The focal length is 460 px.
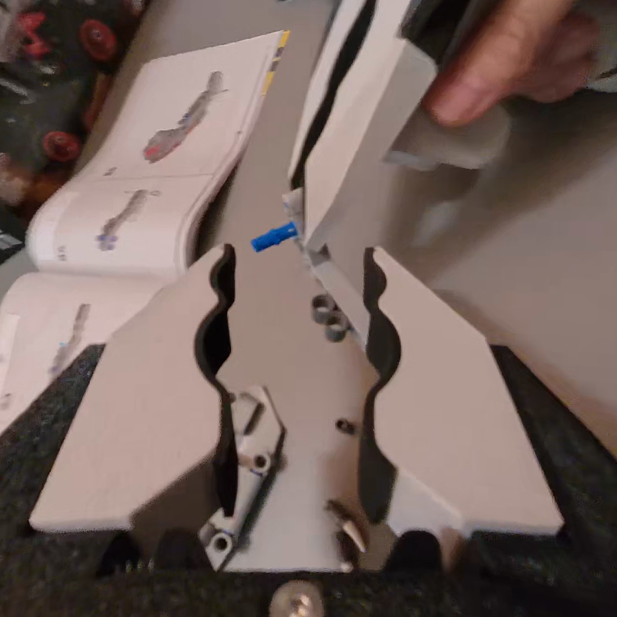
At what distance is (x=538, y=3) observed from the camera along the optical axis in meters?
0.124

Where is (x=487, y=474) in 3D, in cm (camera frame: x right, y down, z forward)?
(2.7, 2.5, 7.0)

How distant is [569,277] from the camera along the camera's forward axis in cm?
17.1

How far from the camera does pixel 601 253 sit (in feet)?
0.555

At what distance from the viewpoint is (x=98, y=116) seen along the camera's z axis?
0.353 metres

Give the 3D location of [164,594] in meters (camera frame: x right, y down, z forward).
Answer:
(-0.016, 0.032, 0.052)

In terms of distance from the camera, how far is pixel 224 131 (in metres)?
0.283

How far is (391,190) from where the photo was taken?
0.217 m

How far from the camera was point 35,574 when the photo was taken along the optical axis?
57 millimetres

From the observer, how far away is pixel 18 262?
1.028 feet

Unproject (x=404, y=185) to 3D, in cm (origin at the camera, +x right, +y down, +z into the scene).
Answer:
(4.6, -5.9, 21.6)

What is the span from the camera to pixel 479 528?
0.064 meters
